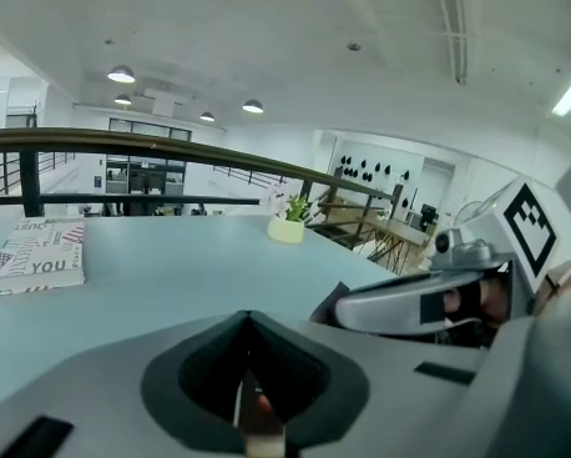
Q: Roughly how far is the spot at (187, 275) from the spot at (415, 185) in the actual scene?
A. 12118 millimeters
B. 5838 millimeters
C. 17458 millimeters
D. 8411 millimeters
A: B
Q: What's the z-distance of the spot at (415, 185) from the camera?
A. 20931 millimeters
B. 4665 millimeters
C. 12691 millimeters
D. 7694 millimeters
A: B
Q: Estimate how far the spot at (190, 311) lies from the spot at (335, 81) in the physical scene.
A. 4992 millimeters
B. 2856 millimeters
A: A
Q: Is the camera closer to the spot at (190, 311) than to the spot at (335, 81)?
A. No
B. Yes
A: B
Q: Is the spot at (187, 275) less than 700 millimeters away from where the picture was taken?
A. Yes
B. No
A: A
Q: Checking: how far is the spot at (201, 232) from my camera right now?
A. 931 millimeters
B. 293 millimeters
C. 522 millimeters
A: C
